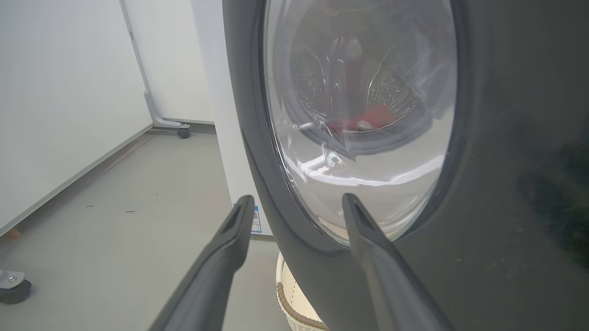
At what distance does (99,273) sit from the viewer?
53.6 cm

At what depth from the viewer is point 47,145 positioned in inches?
25.82

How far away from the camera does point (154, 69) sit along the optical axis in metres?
0.99

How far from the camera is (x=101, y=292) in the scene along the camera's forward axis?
499mm

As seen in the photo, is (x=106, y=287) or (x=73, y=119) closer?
(x=106, y=287)

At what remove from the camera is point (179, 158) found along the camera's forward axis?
98.7 cm

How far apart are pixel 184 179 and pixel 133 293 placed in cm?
45.1

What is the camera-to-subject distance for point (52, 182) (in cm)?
68.0

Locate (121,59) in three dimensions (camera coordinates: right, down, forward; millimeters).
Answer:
(-722, -496, 890)

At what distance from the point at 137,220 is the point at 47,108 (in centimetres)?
44.3

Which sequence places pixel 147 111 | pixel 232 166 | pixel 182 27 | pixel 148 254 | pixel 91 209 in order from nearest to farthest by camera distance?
pixel 232 166, pixel 148 254, pixel 91 209, pixel 182 27, pixel 147 111

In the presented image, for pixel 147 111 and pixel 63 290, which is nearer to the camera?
pixel 63 290

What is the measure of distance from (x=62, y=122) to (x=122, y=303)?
24.97 inches

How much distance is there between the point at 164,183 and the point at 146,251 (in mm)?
320

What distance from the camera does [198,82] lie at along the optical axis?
1008 millimetres

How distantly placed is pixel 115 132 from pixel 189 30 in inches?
20.63

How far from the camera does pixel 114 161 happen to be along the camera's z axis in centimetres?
95.7

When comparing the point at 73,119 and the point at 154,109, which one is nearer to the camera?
the point at 73,119

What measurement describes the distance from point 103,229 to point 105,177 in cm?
32.2

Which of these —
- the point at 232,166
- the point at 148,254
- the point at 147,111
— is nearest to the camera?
the point at 232,166

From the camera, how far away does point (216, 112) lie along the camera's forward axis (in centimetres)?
41.5

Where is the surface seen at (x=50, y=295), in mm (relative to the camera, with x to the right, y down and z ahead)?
(-570, 271, 484)

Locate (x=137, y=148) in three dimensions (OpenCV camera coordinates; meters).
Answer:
(-0.764, -0.148, 1.064)
